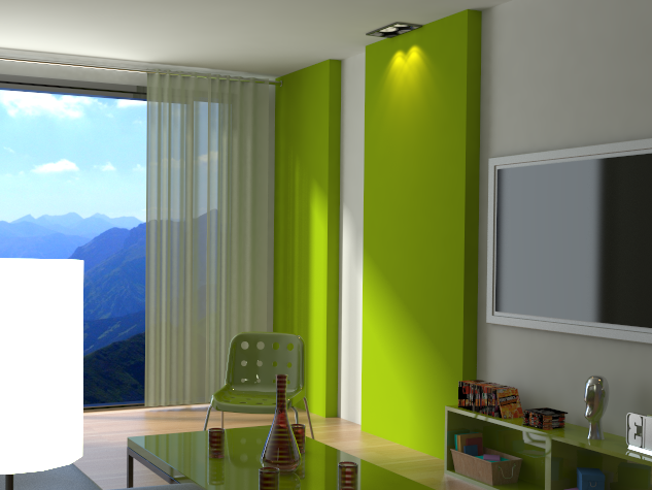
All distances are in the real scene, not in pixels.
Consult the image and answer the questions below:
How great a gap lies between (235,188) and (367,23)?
2040mm

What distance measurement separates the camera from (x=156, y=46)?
6.29 metres

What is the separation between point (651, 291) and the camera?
428 centimetres

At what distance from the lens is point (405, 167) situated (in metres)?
5.88

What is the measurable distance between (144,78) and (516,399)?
3.79m

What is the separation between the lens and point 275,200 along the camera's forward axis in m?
7.50

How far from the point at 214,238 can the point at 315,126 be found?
1.17 metres

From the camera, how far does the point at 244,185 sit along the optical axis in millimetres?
7271

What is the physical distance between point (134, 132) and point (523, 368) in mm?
8934

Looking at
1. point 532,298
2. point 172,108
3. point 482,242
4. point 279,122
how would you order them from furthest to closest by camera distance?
point 279,122 → point 172,108 → point 482,242 → point 532,298

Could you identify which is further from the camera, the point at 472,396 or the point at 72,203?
the point at 72,203

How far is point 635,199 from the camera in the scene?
4.37 metres

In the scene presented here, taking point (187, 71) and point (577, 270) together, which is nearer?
point (577, 270)

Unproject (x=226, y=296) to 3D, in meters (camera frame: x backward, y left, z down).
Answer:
(-7.15, 0.79, 0.41)

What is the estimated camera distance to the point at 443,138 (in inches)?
218

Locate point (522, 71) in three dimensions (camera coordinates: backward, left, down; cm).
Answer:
(-509, -107, -94)

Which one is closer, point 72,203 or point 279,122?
point 279,122

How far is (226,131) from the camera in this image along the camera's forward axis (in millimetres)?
7156

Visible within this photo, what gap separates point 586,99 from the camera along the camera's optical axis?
4.69 meters

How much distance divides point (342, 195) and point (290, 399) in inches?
87.5

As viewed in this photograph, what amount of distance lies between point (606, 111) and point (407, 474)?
2.20 meters

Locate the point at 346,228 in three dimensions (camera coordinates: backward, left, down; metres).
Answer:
(-6.70, -0.15, -0.12)

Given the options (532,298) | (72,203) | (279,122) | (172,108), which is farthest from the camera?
(72,203)
